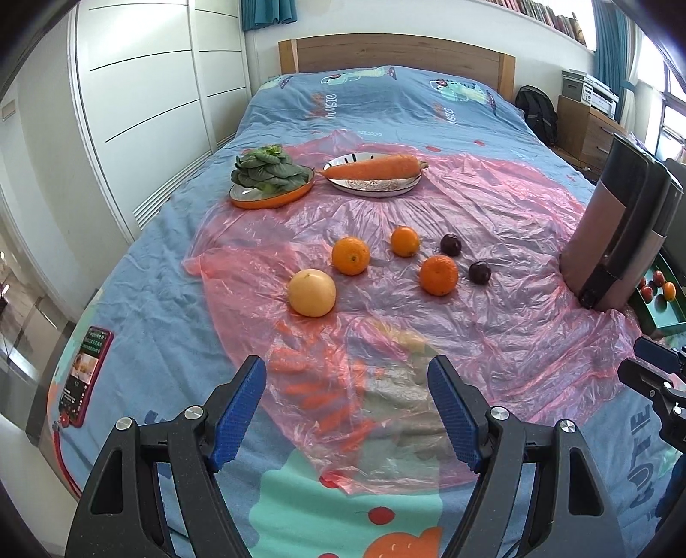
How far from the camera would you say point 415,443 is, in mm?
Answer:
179 mm
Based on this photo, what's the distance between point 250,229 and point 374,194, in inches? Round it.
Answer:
8 in
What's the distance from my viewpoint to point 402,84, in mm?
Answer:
874 mm
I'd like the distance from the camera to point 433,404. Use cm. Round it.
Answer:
20 cm
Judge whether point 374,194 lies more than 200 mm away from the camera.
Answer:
yep
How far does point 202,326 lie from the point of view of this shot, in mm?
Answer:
265 mm
